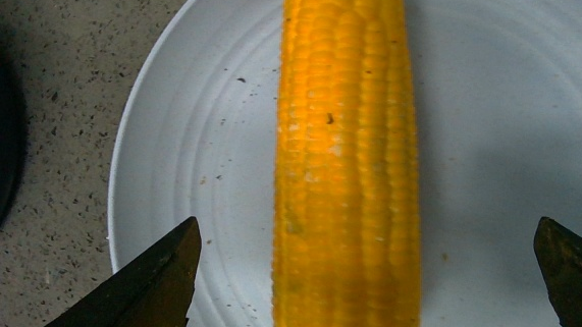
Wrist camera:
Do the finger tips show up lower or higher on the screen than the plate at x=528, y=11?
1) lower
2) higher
1) lower
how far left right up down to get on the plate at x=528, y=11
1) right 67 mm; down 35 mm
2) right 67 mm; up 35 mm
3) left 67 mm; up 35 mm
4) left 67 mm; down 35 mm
2) right 67 mm; up 35 mm
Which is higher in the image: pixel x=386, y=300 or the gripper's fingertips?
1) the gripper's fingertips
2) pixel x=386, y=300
1) the gripper's fingertips
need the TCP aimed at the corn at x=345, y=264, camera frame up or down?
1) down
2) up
1) down
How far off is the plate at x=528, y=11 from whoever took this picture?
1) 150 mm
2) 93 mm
1) 150 mm
